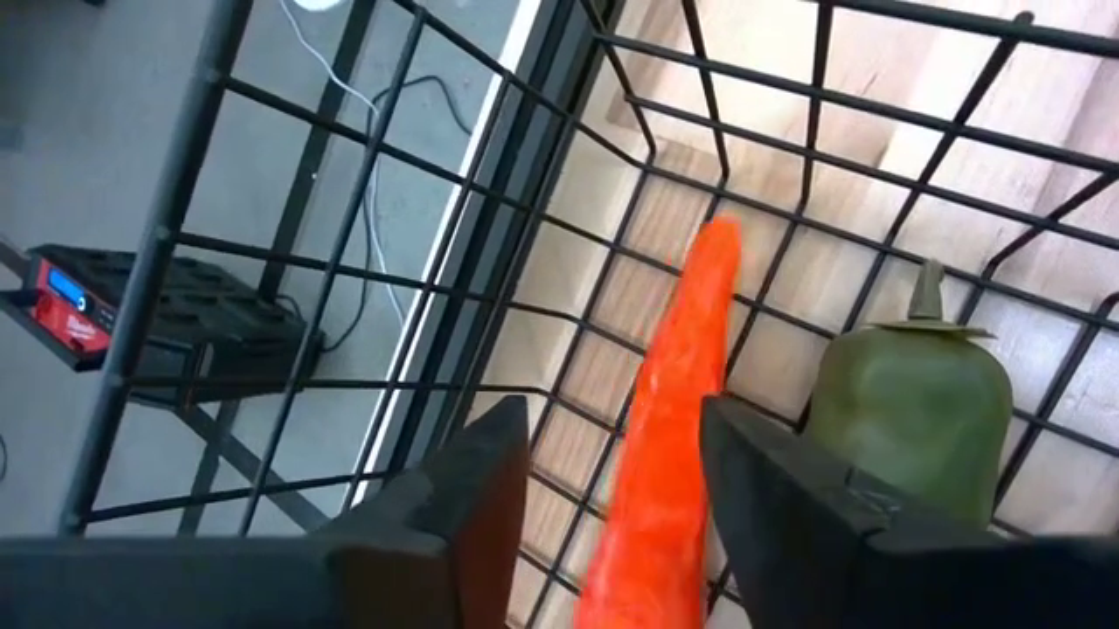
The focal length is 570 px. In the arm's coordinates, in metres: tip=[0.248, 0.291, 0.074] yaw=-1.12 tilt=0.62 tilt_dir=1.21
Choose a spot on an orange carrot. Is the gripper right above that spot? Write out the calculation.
Orange carrot: at (674, 420)
Where the gripper would land: (676, 404)
Gap right in the image ≈ -0.001 m
Gap up in the image ≈ -0.004 m
Image right, in the arm's axes = (cos(yaw), sin(yaw)) = (cos(-1.12), sin(-1.12)) = (0.436, -0.900)
Image up, in the arm's axes = (-sin(yaw), cos(yaw)) = (0.900, 0.436)
Move = gap right * image right + gap up * image up = -0.001 * (0.436, -0.900) + (-0.004) * (0.900, 0.436) = (-0.004, -0.001) m
Goal = tip + move = (0.248, 0.291) + (-0.004, -0.001) = (0.244, 0.290) m
Length of the move = sqrt((-0.004)^2 + (-0.001)^2) = 0.004 m
Lined up (within 0.02 m)? 0.004 < 0.02, so yes
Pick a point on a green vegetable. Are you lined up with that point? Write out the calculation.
Green vegetable: at (910, 411)
Where the gripper would land: (676, 404)
Gap right in the image ≈ 0.053 m
Gap up in the image ≈ 0.000 m
Image right, in the arm's axes = (cos(yaw), sin(yaw)) = (cos(-1.12), sin(-1.12)) = (0.436, -0.900)
Image up, in the arm's axes = (-sin(yaw), cos(yaw)) = (0.900, 0.436)
Move = gap right * image right + gap up * image up = 0.053 * (0.436, -0.900) + 0.000 * (0.900, 0.436) = (0.023, -0.048) m
Goal = tip + move = (0.248, 0.291) + (0.023, -0.048) = (0.271, 0.243) m
Length of the move = sqrt(0.023^2 + (-0.048)^2) = 0.053 m
Lined up (within 0.02 m)? 0.053 >= 0.02, so no
